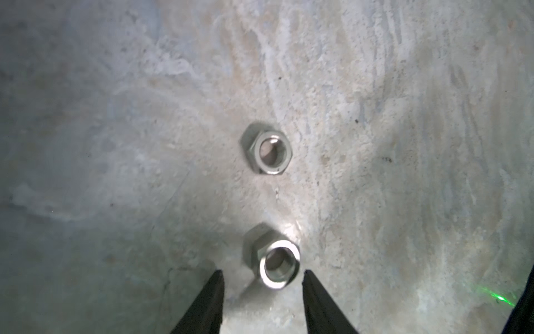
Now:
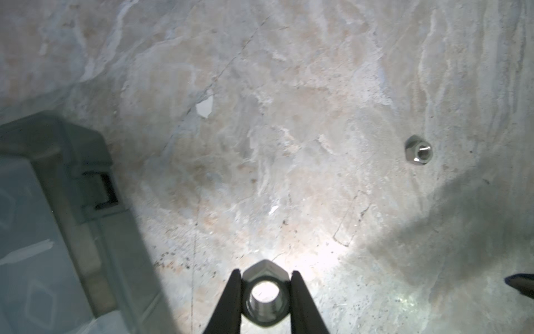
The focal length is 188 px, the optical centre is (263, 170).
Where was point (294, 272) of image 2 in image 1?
moved
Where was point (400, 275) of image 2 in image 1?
out of view
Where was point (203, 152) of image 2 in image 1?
out of view
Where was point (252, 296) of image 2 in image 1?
moved
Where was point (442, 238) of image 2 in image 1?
[348, 273]
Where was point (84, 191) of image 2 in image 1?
out of view
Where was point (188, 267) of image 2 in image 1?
out of view
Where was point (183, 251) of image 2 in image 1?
out of view
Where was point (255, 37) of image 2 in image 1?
out of view
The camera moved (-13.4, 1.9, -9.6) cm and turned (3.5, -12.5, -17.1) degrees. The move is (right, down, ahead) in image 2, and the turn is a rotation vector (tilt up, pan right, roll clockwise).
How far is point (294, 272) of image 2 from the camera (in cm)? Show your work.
Match in image 1: it moved, so can't triangulate
Estimated depth ≈ 8.9 cm
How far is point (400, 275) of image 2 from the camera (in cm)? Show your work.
Match in image 1: out of view, so can't triangulate
Estimated depth ≈ 19.7 cm
